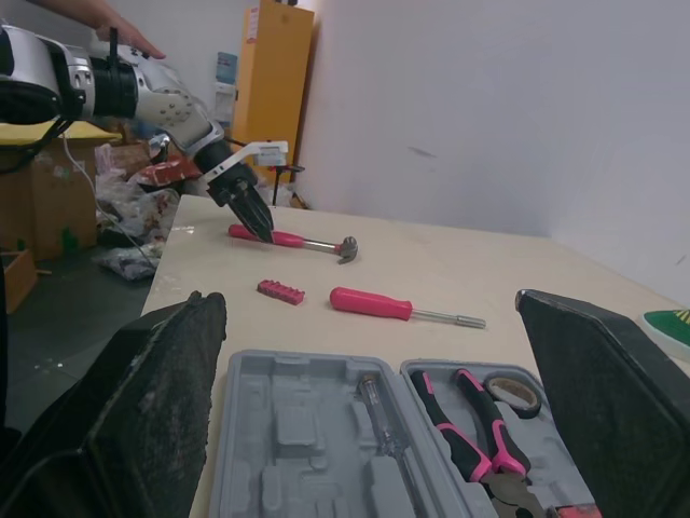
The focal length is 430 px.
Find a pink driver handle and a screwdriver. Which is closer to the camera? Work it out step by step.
Pink driver handle: at (281, 237), depth ~ 56.0 cm
Screwdriver: at (346, 299), depth ~ 43.1 cm
Comparison: 43.1 < 56.0
Closer to the camera: screwdriver
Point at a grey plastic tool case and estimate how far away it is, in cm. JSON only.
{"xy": [300, 455], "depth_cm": 23.4}
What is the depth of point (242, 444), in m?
0.232
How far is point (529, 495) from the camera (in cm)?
23.1
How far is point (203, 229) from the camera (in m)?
0.552
